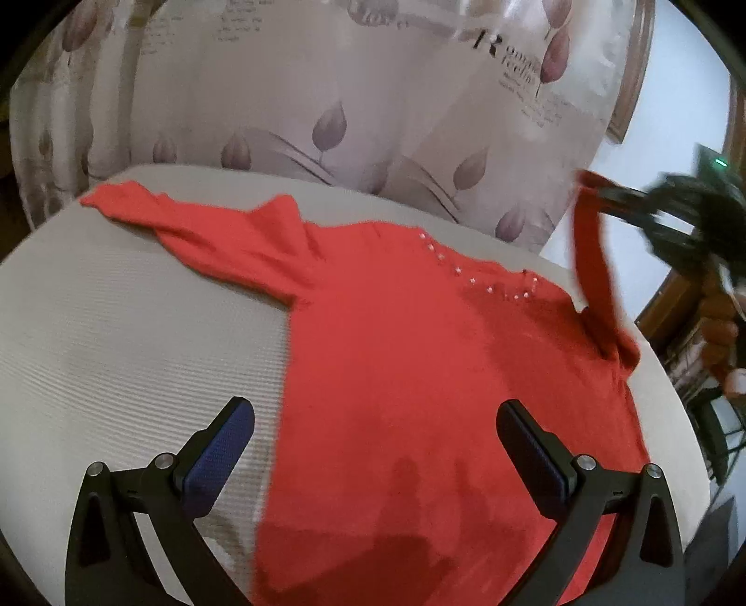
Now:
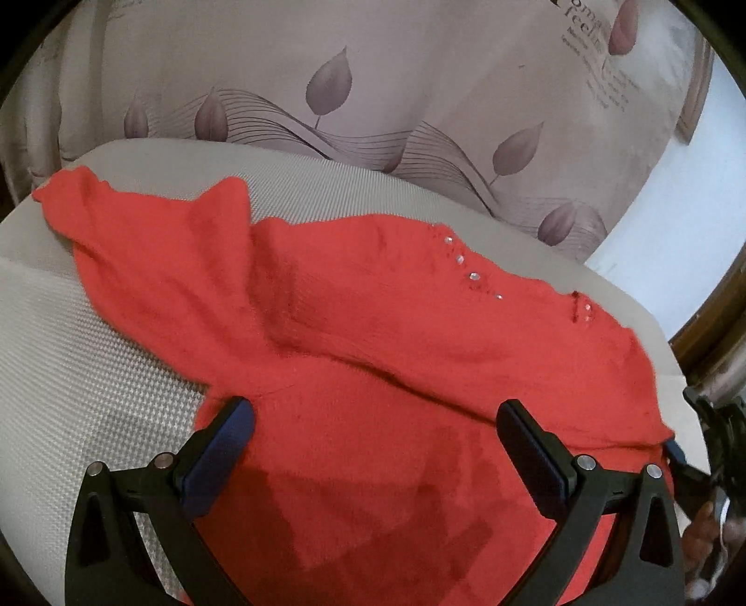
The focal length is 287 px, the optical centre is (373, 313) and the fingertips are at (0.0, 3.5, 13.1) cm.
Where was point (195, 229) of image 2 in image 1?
[262, 225]
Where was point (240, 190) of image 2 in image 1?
[291, 203]
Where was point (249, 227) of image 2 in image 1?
[302, 224]
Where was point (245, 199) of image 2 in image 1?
[296, 208]
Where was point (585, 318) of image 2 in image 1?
[533, 288]
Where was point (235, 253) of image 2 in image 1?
[297, 237]
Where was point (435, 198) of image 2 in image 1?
[411, 210]
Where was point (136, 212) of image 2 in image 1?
[206, 215]
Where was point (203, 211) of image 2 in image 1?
[266, 215]
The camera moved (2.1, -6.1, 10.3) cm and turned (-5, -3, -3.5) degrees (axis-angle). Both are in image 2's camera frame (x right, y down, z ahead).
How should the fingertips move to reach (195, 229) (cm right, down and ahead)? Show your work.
In image 1: (262, 225)
Lens distortion: too large to triangulate
Depth by eye ~ 14.7 cm
Right of the camera ~ -11.0 cm
Down from the camera ~ -5.2 cm
Offset = (right, down, depth) - fingertips = (-11.0, -5.2, 14.7) - (0.0, 3.5, 13.1) = (-11.0, -8.7, 1.6) cm
Between the fingers? no
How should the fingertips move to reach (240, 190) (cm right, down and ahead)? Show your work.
In image 1: (291, 203)
Lens distortion: too large to triangulate
Depth by eye ~ 15.1 cm
Right of the camera ~ -8.2 cm
Down from the camera ~ -7.5 cm
Offset = (right, down, depth) - fingertips = (-8.2, -7.5, 15.1) - (0.0, 3.5, 13.1) = (-8.2, -11.0, 2.0) cm
Between the fingers? no
